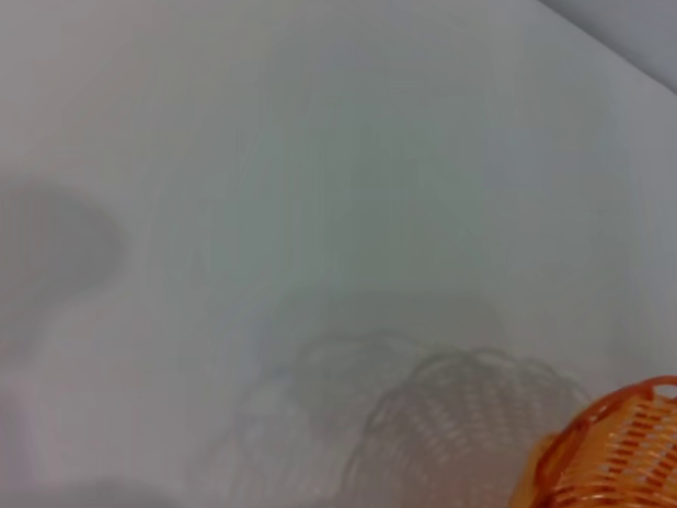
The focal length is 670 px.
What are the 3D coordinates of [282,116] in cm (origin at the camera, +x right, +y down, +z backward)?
(-2.1, -5.1, -24.6)

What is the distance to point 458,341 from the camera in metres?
0.270

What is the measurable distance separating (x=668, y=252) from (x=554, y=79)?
12.5 centimetres

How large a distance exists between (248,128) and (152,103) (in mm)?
35

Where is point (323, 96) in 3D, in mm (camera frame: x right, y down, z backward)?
(-6, -62, -262)

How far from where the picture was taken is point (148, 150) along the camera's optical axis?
0.685ft

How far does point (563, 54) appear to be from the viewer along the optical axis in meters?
0.389

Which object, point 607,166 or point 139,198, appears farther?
point 607,166

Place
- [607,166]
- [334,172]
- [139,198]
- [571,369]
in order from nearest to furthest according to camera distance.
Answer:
[139,198]
[334,172]
[571,369]
[607,166]

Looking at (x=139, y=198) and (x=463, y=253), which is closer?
(x=139, y=198)

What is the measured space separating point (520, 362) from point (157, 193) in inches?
6.73

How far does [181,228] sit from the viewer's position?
208mm

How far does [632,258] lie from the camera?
37.2 centimetres

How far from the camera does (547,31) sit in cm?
38.4

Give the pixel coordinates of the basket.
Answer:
(621, 454)

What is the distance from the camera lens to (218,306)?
0.682ft

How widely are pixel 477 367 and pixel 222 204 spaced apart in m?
0.124

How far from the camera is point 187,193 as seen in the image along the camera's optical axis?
21.3 centimetres
